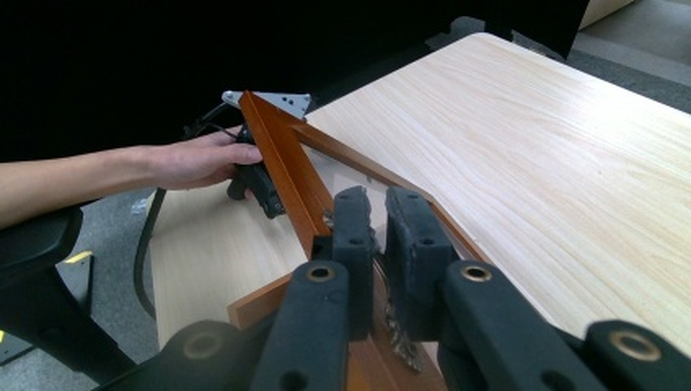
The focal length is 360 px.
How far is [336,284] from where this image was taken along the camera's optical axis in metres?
0.068

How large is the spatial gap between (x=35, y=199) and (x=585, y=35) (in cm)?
213.1

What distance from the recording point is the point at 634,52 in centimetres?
152.0

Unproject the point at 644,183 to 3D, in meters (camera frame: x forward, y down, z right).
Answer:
(0.343, -0.012, 0.292)

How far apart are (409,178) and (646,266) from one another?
0.752 feet

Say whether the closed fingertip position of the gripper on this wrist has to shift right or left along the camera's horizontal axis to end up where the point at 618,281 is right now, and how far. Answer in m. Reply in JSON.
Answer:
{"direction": "right", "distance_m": 0.217}

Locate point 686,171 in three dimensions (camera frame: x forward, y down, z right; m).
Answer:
(0.340, -0.022, 0.330)

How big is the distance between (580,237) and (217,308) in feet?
1.171

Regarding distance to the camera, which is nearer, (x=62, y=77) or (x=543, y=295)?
(x=543, y=295)

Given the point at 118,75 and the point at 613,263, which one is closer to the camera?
the point at 613,263

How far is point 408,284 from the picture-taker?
0.082 m

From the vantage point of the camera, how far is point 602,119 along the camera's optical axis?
40.8 centimetres

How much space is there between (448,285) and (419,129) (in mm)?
422

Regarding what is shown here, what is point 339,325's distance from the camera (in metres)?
0.058

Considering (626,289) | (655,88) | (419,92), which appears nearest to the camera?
(626,289)

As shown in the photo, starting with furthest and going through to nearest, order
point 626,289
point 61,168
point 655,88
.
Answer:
point 655,88 > point 61,168 > point 626,289

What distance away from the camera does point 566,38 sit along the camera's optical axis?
4.052 ft

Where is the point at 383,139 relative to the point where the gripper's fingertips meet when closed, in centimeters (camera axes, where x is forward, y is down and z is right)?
(36.3, -8.1, 4.3)

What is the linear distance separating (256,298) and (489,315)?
26.2 cm

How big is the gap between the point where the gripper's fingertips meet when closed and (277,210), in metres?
0.264

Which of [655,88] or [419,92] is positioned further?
[655,88]

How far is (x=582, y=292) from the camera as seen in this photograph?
291 mm

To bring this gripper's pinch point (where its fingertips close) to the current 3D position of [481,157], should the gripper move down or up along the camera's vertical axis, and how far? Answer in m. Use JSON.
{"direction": "up", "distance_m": 0.051}

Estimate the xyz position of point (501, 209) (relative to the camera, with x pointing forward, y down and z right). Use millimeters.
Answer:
(361, 15, 160)

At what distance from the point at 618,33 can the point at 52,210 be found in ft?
7.104

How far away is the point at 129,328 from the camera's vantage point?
119.7 centimetres

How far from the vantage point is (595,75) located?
1.484 metres
